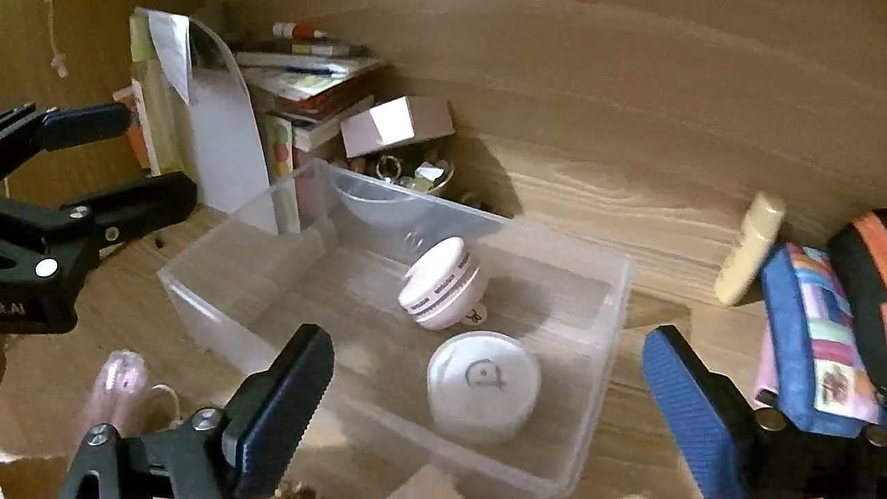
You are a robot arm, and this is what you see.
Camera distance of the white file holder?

12.9 inches

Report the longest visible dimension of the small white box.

3.8 inches

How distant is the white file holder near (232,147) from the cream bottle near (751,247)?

17.5 inches

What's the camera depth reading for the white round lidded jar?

8.8 inches

